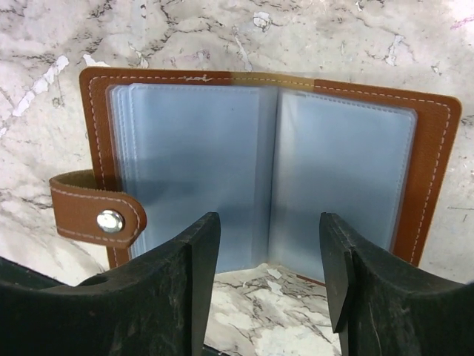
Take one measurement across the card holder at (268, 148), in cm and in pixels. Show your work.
True size ≈ 13.7 cm
Edges: (93, 163), (439, 187)
Apparent size = √((439 − 93)² + (187 − 163)²) = 347 px
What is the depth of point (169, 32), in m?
0.15
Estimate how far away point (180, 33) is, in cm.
15.4
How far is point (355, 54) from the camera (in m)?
0.14
